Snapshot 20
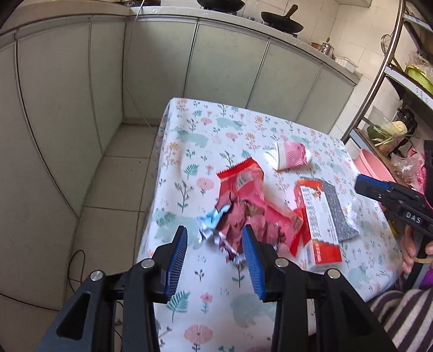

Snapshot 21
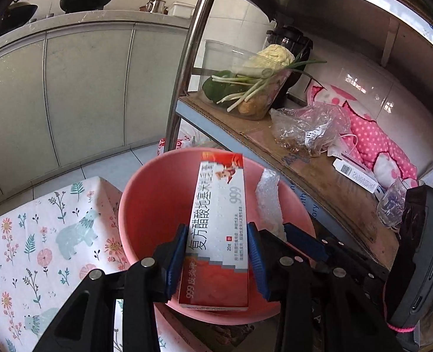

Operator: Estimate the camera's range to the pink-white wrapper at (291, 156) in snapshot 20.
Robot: About 29.1 cm.
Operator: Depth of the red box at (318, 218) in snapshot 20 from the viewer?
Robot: I'd estimate 20.2 cm.
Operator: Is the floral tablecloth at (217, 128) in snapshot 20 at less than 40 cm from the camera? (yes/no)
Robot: yes
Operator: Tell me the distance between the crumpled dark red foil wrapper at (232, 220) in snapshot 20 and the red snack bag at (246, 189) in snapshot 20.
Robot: Looks like 5.6 cm.
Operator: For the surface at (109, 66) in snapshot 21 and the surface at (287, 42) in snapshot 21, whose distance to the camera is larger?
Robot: The surface at (109, 66) in snapshot 21 is deeper.
